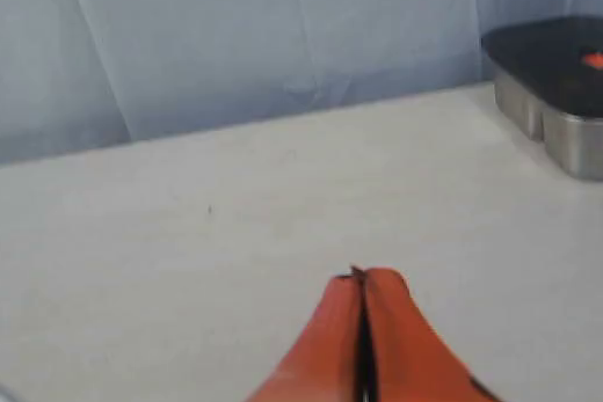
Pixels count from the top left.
How much lateral travel brings the tool tip in line with the metal box near [601, 94]? Round it.

I'd say 21 cm to the right.

After a 83 cm push forward along its pointing axis, is the end effector still shy of the metal box near [601, 94]? (Y/N)

N

